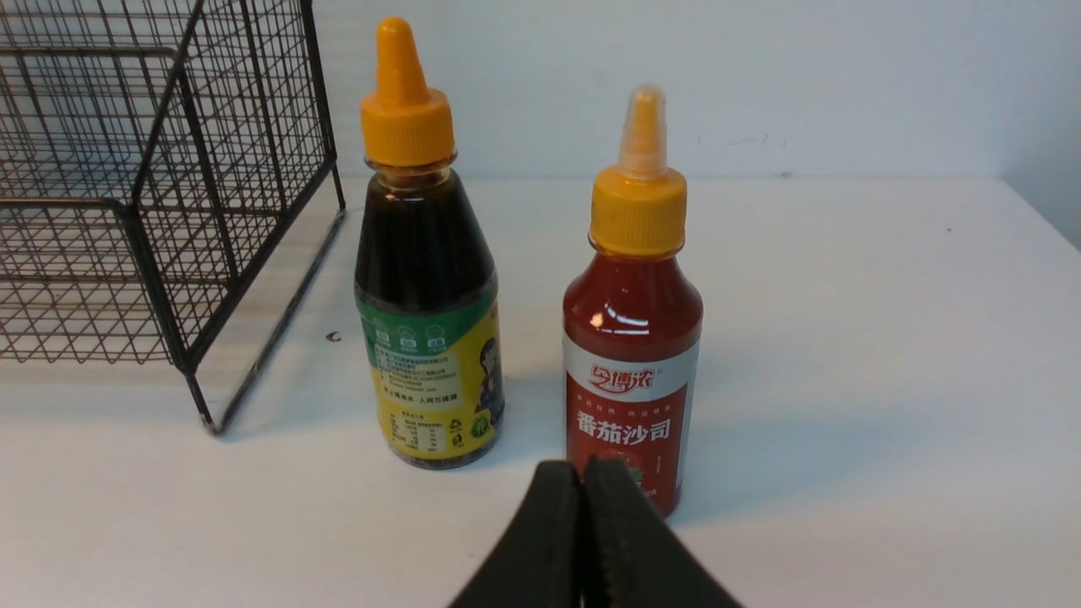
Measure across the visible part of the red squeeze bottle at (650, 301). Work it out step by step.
Real size ≈ 4.8 cm
Endpoints: (566, 290), (702, 308)
Apparent size = sqrt((702 - 566)^2 + (308 - 290)^2) = 137 px
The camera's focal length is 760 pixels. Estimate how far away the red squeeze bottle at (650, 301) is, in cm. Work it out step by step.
Depth = focal length * real size / apparent size = 760 * 4.8 / 137 = 26.6 cm
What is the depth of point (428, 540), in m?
0.310
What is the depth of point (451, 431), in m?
0.329
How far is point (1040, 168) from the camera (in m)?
0.599
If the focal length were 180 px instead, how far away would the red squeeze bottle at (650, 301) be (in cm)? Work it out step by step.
Depth = focal length * real size / apparent size = 180 * 4.8 / 137 = 6.3 cm
